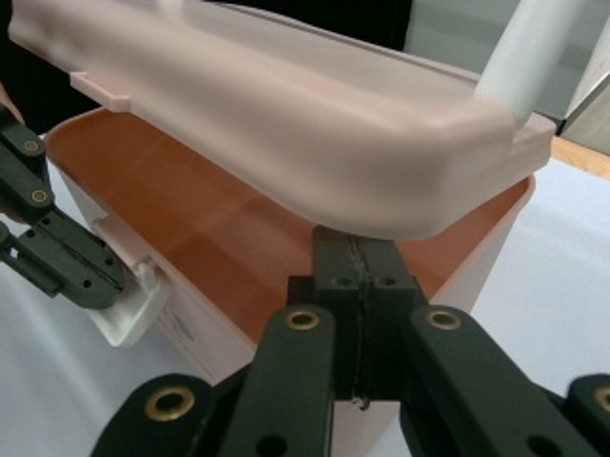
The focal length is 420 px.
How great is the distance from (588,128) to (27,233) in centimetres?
199.0

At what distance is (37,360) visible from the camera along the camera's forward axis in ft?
0.877

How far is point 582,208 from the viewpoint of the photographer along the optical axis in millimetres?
361

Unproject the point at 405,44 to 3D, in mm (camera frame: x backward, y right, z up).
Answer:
(-1818, 443, 814)

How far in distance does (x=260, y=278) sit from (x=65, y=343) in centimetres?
13.5

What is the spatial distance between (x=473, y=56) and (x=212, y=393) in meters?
1.865

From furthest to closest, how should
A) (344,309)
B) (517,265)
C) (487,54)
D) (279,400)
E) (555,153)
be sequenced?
1. (487,54)
2. (555,153)
3. (517,265)
4. (344,309)
5. (279,400)

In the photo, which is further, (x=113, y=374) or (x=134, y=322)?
(x=113, y=374)

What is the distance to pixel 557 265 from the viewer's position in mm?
314

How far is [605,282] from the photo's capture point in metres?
0.301

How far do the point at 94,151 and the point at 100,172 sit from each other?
0.014 m

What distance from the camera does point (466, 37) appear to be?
1.619m

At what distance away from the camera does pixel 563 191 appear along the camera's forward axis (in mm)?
379

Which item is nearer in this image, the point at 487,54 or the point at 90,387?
the point at 90,387

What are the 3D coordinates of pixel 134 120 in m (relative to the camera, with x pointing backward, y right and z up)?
(-0.259, -0.106, 0.067)

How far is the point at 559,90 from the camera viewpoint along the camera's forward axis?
151.4 cm

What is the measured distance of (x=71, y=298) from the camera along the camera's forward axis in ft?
0.526
